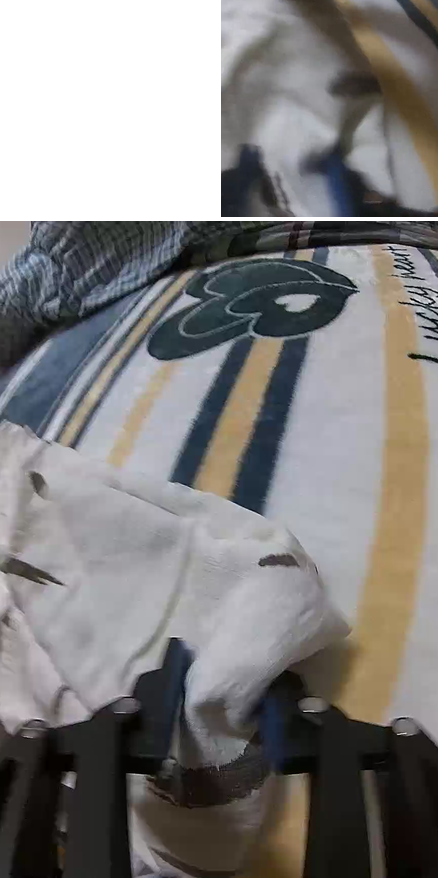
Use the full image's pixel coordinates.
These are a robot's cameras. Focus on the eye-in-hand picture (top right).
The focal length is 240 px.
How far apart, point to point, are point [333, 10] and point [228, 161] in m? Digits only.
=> 0.117
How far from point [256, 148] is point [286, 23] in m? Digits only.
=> 0.080
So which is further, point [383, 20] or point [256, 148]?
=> point [383, 20]
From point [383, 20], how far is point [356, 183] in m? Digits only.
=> 0.114
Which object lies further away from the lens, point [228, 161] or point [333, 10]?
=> point [333, 10]
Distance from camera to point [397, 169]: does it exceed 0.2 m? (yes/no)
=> No.
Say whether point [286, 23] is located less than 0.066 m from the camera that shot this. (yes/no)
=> No.
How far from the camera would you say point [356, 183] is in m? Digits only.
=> 0.097
